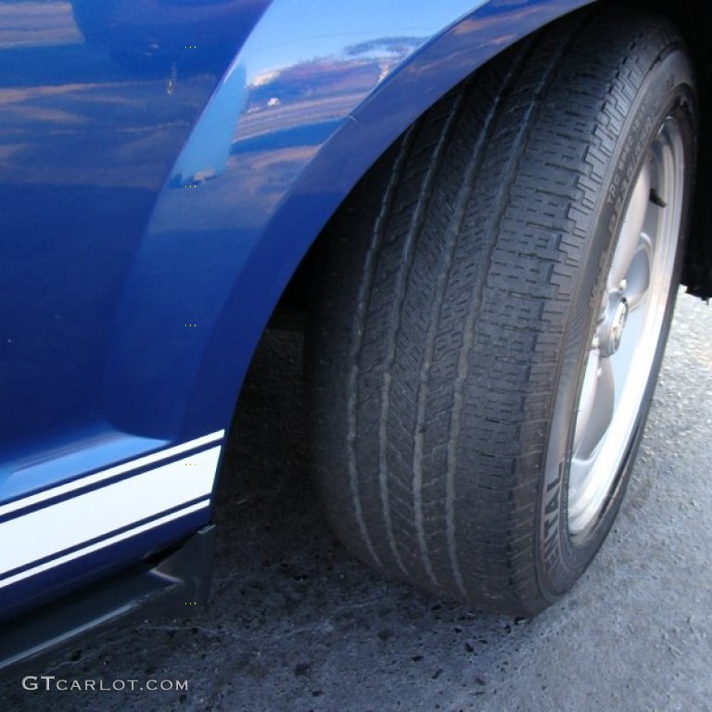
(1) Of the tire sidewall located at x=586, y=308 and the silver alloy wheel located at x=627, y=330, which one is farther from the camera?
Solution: The silver alloy wheel.
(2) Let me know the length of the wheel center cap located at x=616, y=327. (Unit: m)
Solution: 0.067 metres.
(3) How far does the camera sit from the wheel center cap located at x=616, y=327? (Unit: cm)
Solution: 187.1 centimetres.
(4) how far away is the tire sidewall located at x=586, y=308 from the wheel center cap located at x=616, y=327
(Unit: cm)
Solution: 34.9 centimetres.
